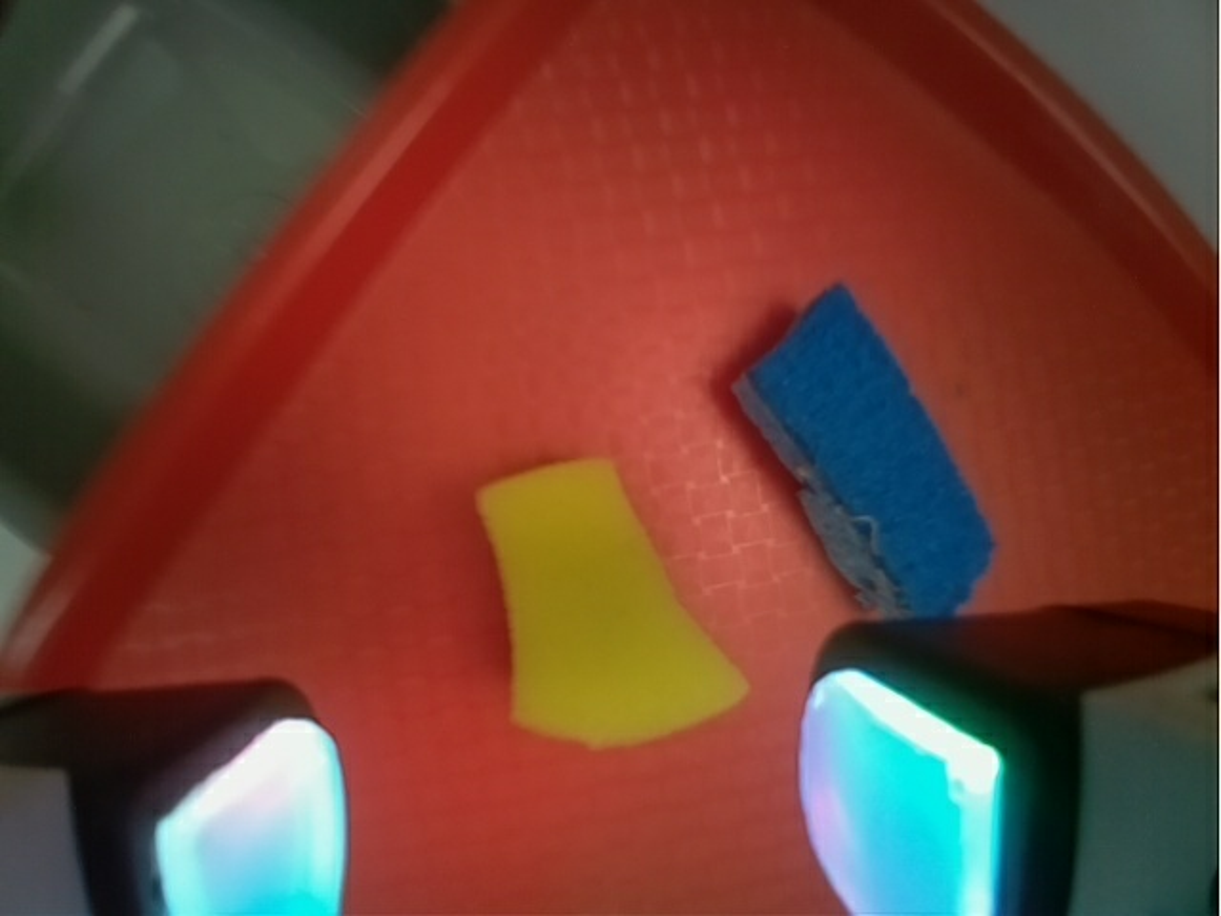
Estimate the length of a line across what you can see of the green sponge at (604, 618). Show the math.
Actual size ~ 5.1 cm
Edges: (557, 463), (642, 741)
Size in pixels = sqrt((642 - 557)**2 + (741 - 463)**2) = 291 px
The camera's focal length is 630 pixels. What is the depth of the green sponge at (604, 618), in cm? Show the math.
Depth = focal length * actual size / size in pixels = 630 * 5.1 / 291 = 11.0 cm
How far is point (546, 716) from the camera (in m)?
0.110
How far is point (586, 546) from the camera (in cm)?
11.0
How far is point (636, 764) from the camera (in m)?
0.139
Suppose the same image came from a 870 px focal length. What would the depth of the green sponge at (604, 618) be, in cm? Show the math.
Depth = focal length * actual size / size in pixels = 870 * 5.1 / 291 = 15.2 cm
